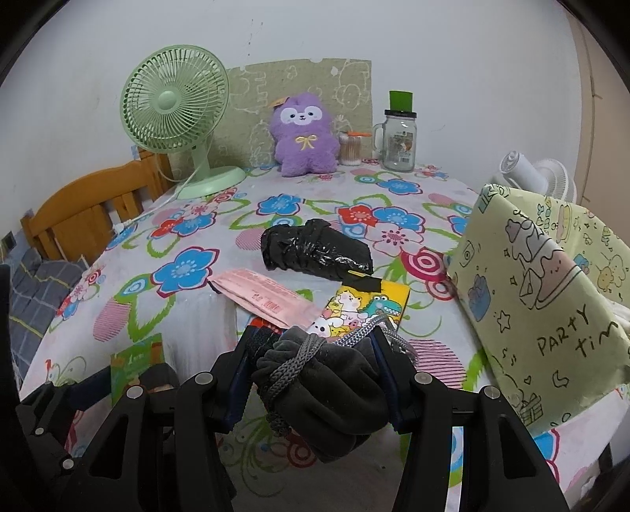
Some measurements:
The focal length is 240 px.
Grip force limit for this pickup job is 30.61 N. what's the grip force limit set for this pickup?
The grip force limit is 30.61 N.
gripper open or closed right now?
Partly open, around the pouch
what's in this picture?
A two-jawed black gripper is at a dark grey drawstring pouch on a table with a floral cover, with a fan, a plush toy, a jar and a printed bag around it.
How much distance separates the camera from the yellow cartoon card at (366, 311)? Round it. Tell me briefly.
6 in, roughly.
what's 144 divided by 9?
144 divided by 9 is 16.
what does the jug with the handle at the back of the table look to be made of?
It looks like clear glass or clear plastic.
